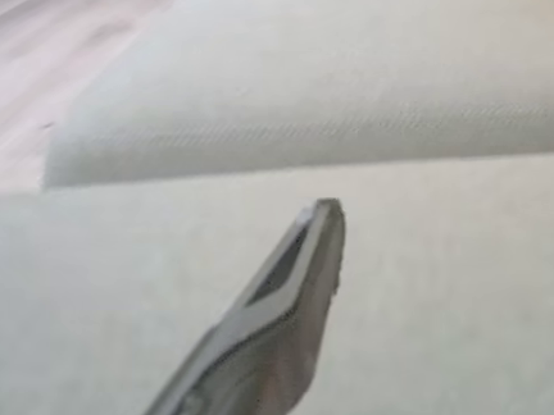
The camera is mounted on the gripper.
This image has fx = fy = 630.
- How far does pixel (x=105, y=33) lie from the point of view of this shot?
- about 202.3 centimetres
- Which is the more distant of pixel (x=340, y=106) and pixel (x=402, y=352)?
- pixel (x=340, y=106)
- Now find how far pixel (x=340, y=106) is from pixel (x=105, y=33).
- about 162.9 centimetres
- Give the range difference of pixel (x=463, y=50) relative to pixel (x=475, y=222).
- about 25.7 centimetres
